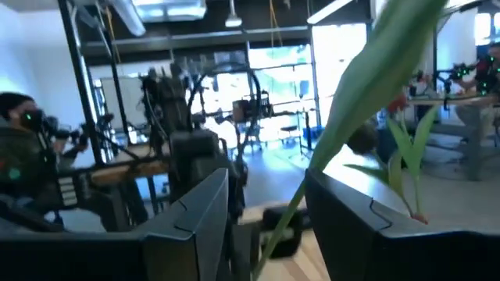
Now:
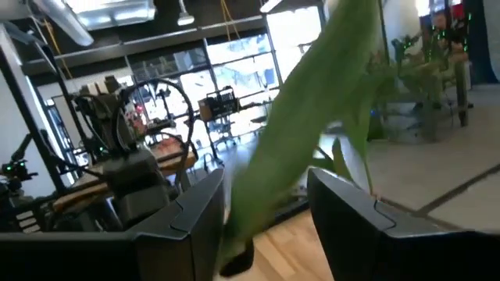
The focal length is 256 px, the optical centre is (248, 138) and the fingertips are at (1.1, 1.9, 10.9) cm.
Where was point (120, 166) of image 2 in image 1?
[187, 137]
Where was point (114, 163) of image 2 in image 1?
[180, 135]
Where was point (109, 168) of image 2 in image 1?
[178, 138]
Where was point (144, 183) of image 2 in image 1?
[206, 155]
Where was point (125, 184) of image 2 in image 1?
[191, 153]
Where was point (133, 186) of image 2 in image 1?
[198, 156]
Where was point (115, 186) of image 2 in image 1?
[181, 154]
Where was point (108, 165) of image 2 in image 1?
[174, 135]
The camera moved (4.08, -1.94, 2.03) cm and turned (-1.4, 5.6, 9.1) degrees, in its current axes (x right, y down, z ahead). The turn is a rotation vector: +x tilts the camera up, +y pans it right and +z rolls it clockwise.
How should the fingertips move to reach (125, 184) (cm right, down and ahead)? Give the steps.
Match in image 1: (191, 153)
Lens distortion: small
Corrected for the turn = (191, 153) rotated by (1.4, -5.6, -9.1) degrees = (167, 158)
Parallax in x = 167 - 125 = 42 px
Pixels from centre = 167 - 248 = -81 px
Depth = (focal length * move right - pixels from centre * move ahead) / parallax = (256 * 4.08 - (-81) * 2.03) / 42 = (1044.48 - (-164.43)) / 42 = 1208.91 / 42 = 28.8 cm
Right of the camera: about -14.0 cm
Down from the camera: about 5.3 cm
Offset = (right, down, depth) - fingertips = (-14.0, 5.3, 28.8) - (1.1, 1.9, 10.9) = (-15.1, 3.4, 17.9) cm
Between the fingers? no
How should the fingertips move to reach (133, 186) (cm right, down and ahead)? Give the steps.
Match in image 1: (198, 156)
Lens distortion: small
Corrected for the turn = (198, 156) rotated by (1.4, -5.6, -9.1) degrees = (175, 160)
Parallax in x = 175 - 133 = 42 px
Pixels from centre = 175 - 248 = -73 px
Depth = (focal length * move right - pixels from centre * move ahead) / parallax = (256 * 4.08 - (-73) * 2.03) / 42 = (1044.48 - (-148.19)) / 42 = 1192.67 / 42 = 28.4 cm
Right of the camera = (x - centre x) * depth / focal length = (133 - 248) * 28.4 / 256 = -12.8 cm
Down from the camera = (y - centre y) * depth / focal length = (186 - 138) * 28.4 / 256 = 5.3 cm
Offset = (right, down, depth) - fingertips = (-12.8, 5.3, 28.4) - (1.1, 1.9, 10.9) = (-13.9, 3.4, 17.5) cm
Between the fingers? no
